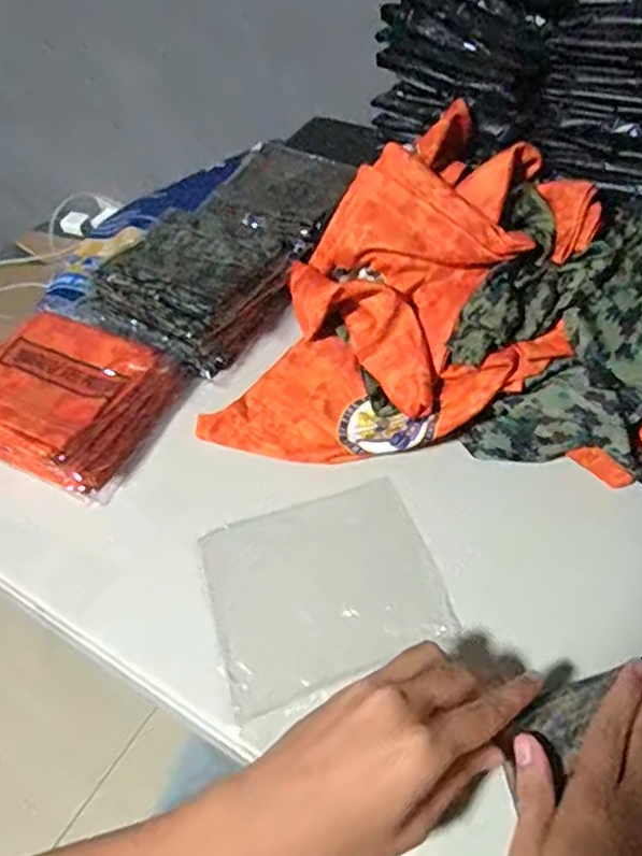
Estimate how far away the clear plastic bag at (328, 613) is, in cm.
43.6
